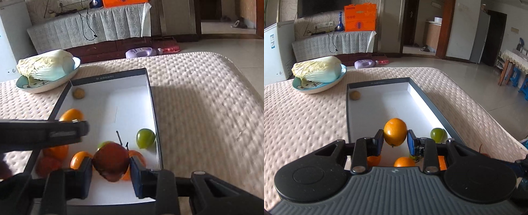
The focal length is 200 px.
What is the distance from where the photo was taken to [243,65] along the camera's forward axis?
5.045ft

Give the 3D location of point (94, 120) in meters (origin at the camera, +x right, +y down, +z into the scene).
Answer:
(-0.067, 0.022, 0.357)

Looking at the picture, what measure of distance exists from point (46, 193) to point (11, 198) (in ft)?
0.045

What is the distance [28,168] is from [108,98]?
0.222m

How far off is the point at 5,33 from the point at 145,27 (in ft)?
4.242

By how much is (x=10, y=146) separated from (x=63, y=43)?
1.894 metres

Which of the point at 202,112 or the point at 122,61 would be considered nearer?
the point at 202,112

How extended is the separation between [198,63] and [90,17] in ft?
4.702

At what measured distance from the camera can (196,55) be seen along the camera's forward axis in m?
0.545

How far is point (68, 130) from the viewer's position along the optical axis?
15.2 centimetres

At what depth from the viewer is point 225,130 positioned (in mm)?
289

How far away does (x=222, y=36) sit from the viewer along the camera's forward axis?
218.0 centimetres

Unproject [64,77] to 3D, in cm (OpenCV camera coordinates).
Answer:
(-16.9, -7.6, 48.2)

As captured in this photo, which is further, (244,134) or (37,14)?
(37,14)

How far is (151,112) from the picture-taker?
35.0cm

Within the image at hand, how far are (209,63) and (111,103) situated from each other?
0.944 feet

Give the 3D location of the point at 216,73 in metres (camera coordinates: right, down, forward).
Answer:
(0.203, -0.081, 0.443)

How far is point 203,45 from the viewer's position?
1996mm

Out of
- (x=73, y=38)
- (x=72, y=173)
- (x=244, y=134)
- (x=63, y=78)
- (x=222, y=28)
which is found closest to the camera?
(x=72, y=173)

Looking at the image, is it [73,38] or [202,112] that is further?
[73,38]

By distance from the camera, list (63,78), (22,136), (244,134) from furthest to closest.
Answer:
1. (63,78)
2. (244,134)
3. (22,136)

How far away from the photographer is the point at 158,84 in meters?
0.436

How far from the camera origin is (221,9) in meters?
2.854
